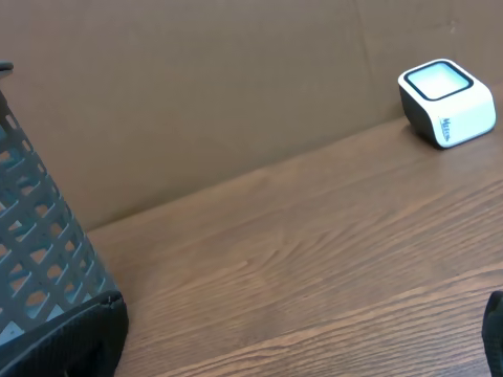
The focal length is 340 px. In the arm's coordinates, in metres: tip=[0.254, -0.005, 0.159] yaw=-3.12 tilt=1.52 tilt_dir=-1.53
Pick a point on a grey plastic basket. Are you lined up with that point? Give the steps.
Grey plastic basket: at (34, 271)
Spot straight below the gripper: below the image
Gap right in the image ≈ -0.228 m
Gap up in the image ≈ 0.126 m
Image right, in the arm's axes = (cos(yaw), sin(yaw)) = (cos(-3.12), sin(-3.12)) = (-1.000, -0.022)
Image up, in the arm's axes = (-sin(yaw), cos(yaw)) = (0.022, -1.000)
Move = gap right × image right + gap up × image up = -0.228 × (-1.000, -0.022) + 0.126 × (0.022, -1.000) = (0.231, -0.121) m
Target = tip + move = (0.254, -0.005) + (0.231, -0.121) = (0.485, -0.126) m
Distance to move = √(0.231² + (-0.121)²) = 0.261 m
Lined up (within 0.02 m)? 0.261 ≥ 0.02, so no
